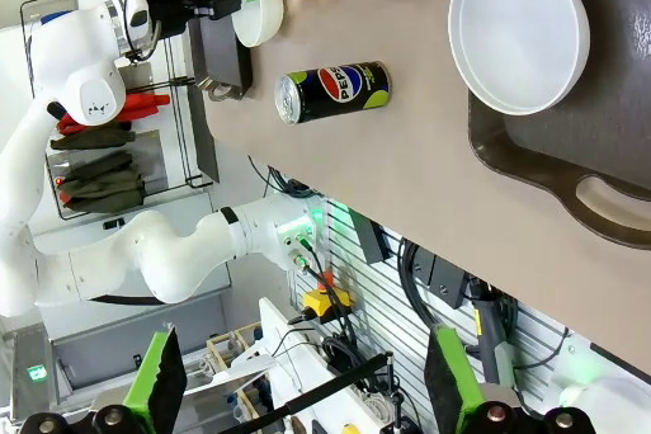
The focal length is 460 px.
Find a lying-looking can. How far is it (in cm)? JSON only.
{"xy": [333, 90], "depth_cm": 44.7}
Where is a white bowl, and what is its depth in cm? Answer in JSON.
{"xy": [518, 20], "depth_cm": 30.3}
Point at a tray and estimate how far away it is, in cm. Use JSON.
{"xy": [623, 128], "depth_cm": 25.8}
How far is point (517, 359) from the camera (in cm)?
59.3
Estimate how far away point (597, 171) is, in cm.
28.8
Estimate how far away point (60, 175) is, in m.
3.586
